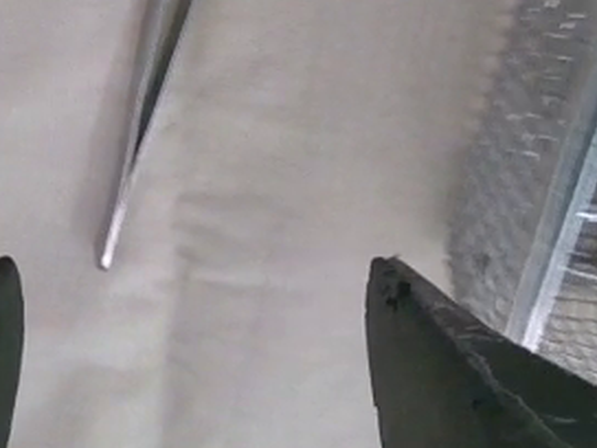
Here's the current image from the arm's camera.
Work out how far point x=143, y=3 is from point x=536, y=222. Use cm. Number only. 9.9
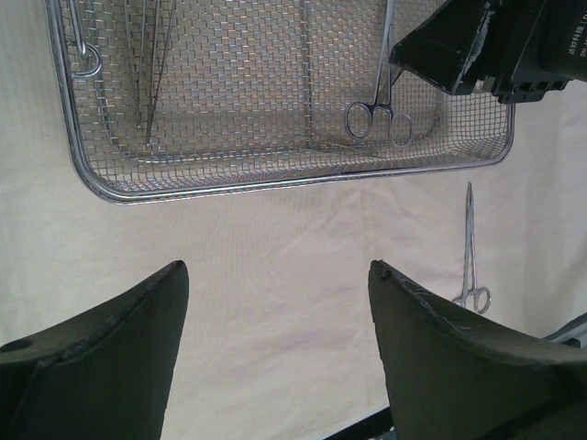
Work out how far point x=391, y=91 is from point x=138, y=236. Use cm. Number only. 25.2
